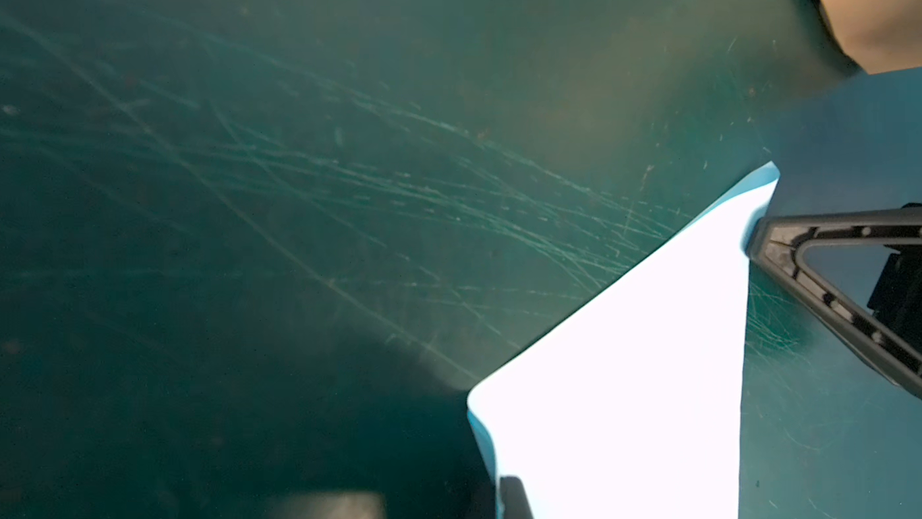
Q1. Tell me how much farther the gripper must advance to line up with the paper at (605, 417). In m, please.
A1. 0.017 m

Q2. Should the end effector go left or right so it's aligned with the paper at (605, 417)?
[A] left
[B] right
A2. [B] right

